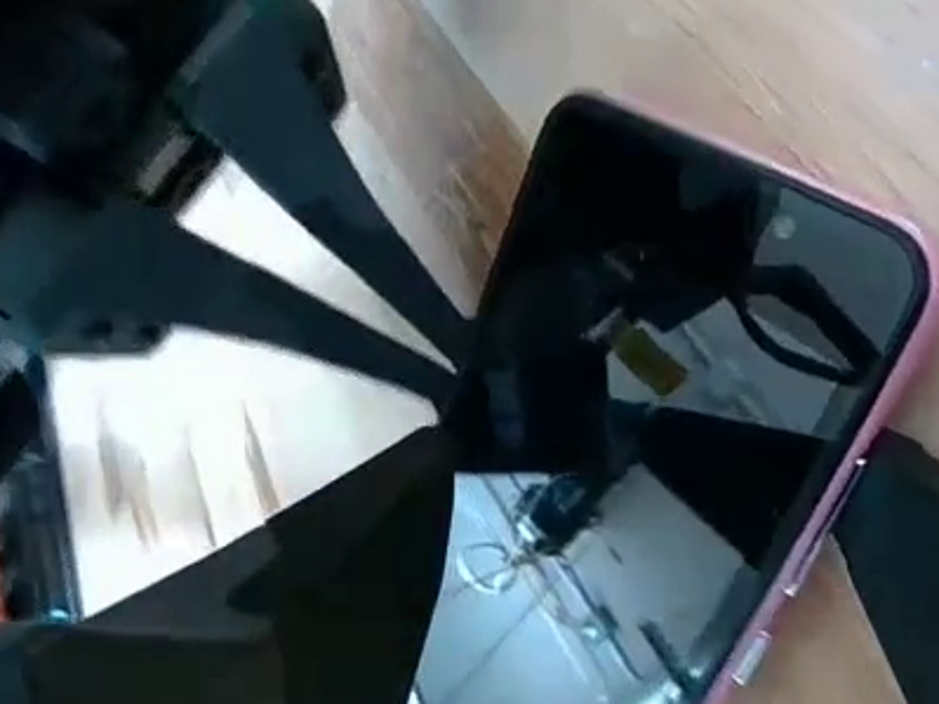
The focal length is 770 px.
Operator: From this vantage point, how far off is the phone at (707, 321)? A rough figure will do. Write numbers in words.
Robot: eleven centimetres
